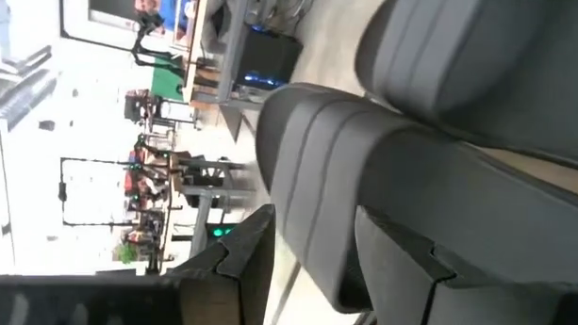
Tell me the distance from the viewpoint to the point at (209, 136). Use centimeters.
414.0

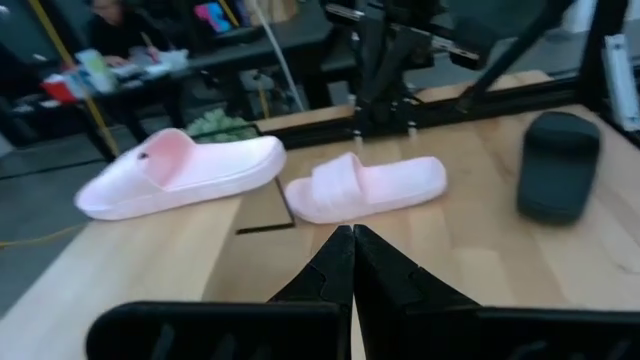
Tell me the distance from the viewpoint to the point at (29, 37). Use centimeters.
302.0

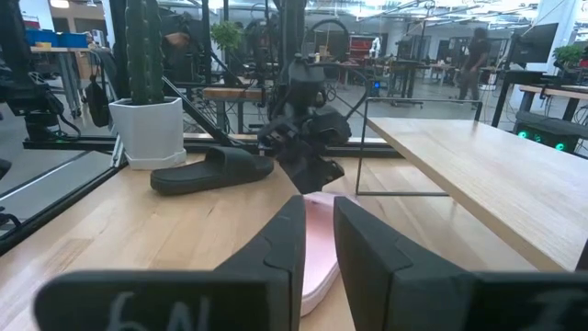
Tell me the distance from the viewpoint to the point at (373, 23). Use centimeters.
381.3

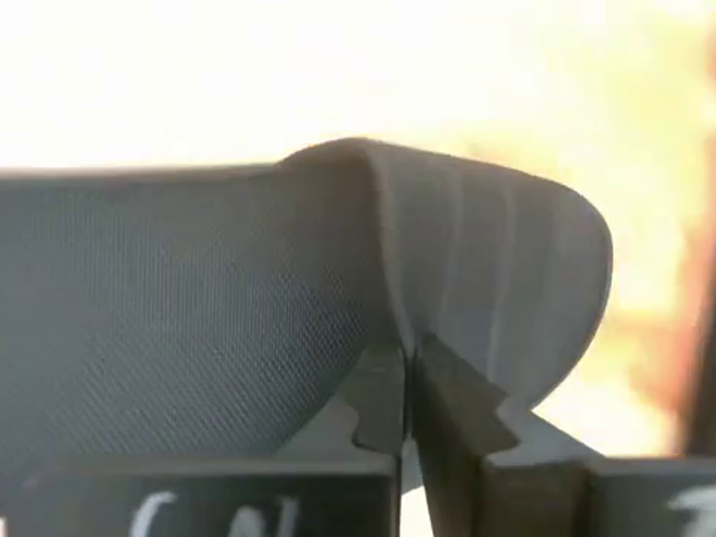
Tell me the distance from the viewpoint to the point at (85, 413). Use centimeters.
11.1

